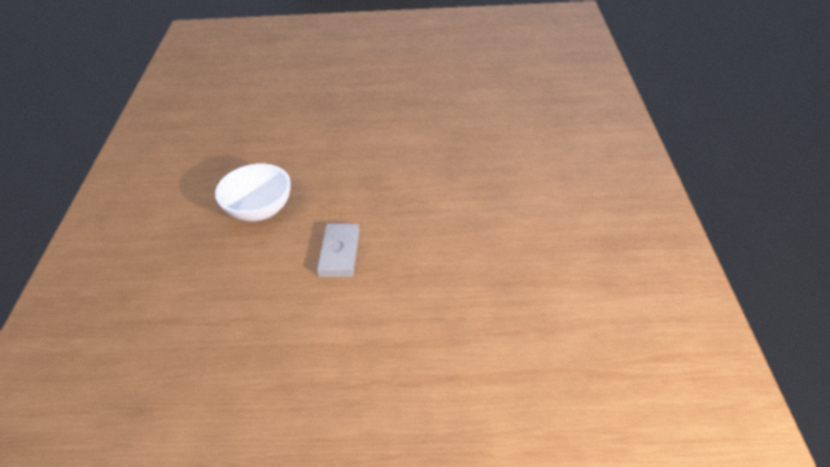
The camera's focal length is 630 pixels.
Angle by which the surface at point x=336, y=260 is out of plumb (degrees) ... 89
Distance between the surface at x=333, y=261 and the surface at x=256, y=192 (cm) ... 19.2
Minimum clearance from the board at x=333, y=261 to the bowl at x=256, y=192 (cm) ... 6.7
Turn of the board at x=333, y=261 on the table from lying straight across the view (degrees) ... 87
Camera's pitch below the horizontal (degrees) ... 45
